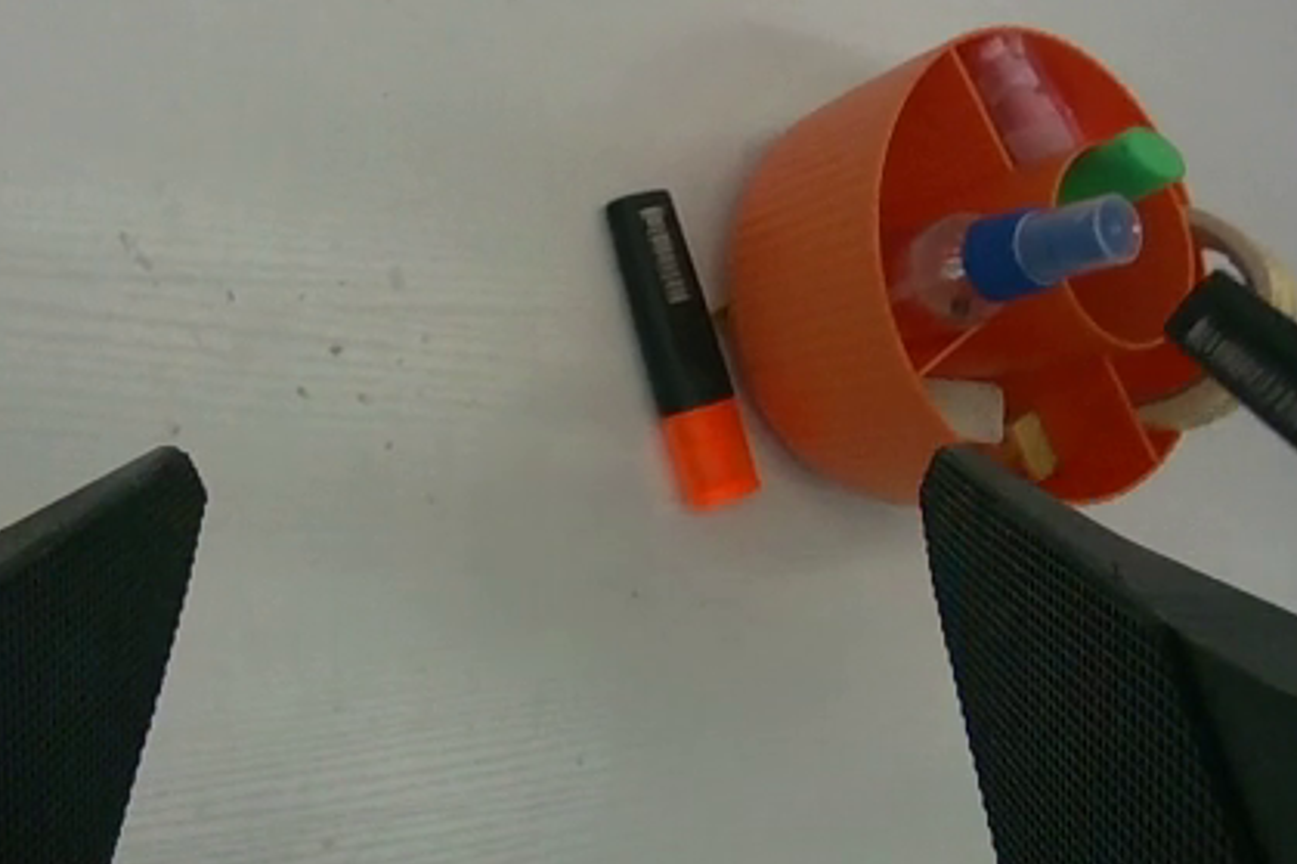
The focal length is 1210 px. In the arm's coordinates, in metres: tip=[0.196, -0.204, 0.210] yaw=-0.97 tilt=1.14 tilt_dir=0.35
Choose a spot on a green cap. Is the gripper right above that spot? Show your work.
Green cap: at (1134, 162)
Spot straight below the gripper: (207, 585)
Error right in the image ≈ 0.216 m
Error up in the image ≈ 0.117 m
Image right, in the arm's axes = (cos(yaw), sin(yaw)) = (cos(-0.97), sin(-0.97)) = (0.565, -0.825)
Image up, in the arm's axes = (-sin(yaw), cos(yaw)) = (0.825, 0.565)
Move = error right * image right + error up * image up = 0.216 * (0.565, -0.825) + 0.117 * (0.825, 0.565) = (0.219, -0.112) m
New position = tip + move = (0.196, -0.204) + (0.219, -0.112) = (0.415, -0.316) m
Length of the move = sqrt(0.219^2 + (-0.112)^2) = 0.246 m
Lined up (within 0.02 m)? 0.246 >= 0.02, so no
